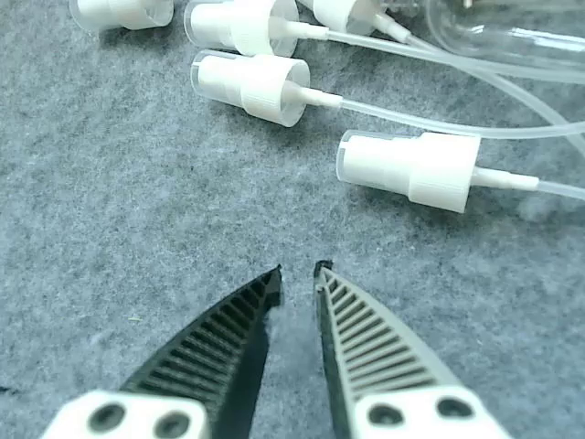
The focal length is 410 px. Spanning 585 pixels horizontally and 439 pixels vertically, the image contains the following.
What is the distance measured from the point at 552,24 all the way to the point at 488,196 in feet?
0.197

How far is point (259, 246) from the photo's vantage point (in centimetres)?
15.3

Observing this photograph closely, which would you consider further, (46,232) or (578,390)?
(46,232)

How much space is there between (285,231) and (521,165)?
3.13 inches

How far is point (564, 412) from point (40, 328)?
196 mm

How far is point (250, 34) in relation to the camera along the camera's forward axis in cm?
14.4

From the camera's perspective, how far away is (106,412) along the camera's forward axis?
75 millimetres

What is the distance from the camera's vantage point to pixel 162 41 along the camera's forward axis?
0.180 meters

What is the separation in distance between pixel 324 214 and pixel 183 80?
8.5 cm

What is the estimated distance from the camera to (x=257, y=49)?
14.6 centimetres

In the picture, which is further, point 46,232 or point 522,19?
point 46,232

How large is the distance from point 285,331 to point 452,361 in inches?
2.15

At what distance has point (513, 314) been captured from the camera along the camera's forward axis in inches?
4.91

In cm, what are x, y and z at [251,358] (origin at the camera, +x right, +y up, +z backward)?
(-1.0, -3.4, -10.1)

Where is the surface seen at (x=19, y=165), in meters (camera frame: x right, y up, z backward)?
(-0.129, 0.025, -0.195)

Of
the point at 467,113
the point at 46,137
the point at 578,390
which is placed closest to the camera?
the point at 578,390

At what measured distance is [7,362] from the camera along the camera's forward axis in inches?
7.12

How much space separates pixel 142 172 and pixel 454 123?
123 millimetres

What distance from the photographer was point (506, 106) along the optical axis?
0.134m

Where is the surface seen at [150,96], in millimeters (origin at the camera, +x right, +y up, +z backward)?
(-61, 52, -178)

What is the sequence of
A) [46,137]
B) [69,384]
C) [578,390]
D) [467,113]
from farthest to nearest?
[46,137]
[69,384]
[467,113]
[578,390]

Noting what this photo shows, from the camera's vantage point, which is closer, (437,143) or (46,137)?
(437,143)

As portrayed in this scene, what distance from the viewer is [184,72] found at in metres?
0.174
